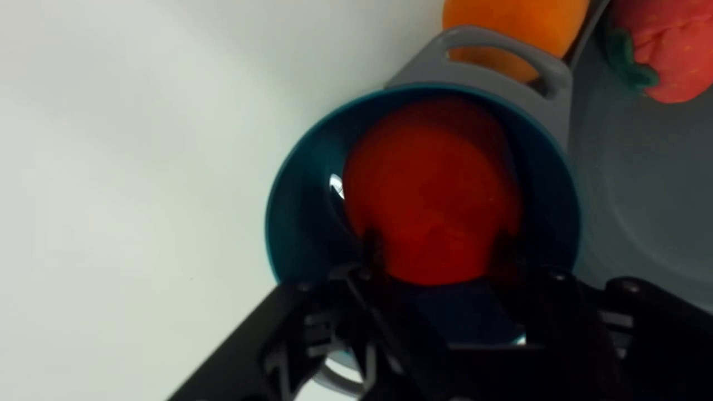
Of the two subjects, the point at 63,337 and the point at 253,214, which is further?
the point at 63,337

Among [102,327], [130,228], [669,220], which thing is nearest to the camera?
[669,220]

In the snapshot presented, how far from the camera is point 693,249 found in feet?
0.722

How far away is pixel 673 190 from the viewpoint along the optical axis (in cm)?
21.1

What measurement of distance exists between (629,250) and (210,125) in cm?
23.4

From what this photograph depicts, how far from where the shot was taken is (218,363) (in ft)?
0.292

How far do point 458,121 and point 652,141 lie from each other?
4.75 inches

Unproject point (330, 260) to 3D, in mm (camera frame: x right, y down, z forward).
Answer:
(-13, 28, 193)

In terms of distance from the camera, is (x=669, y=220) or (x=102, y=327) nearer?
(x=669, y=220)

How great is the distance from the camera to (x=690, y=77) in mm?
154

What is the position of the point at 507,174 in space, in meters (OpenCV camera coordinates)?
(0.058, -0.011, 0.158)

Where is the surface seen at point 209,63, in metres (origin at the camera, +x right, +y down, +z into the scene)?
(-0.076, -0.071, 0.210)

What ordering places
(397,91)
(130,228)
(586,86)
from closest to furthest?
(397,91) < (586,86) < (130,228)

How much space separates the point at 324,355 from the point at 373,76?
141 mm

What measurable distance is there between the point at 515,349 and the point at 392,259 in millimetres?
73

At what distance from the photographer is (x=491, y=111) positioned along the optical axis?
0.511 feet

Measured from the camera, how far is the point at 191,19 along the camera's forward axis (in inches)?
8.02

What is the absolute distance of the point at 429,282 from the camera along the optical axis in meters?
0.170

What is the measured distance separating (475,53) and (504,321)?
10.7 centimetres

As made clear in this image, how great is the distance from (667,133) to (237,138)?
0.718ft

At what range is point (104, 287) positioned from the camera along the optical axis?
0.853ft

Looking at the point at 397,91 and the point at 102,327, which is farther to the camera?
the point at 102,327

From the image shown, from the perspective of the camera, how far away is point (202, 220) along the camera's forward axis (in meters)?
0.241
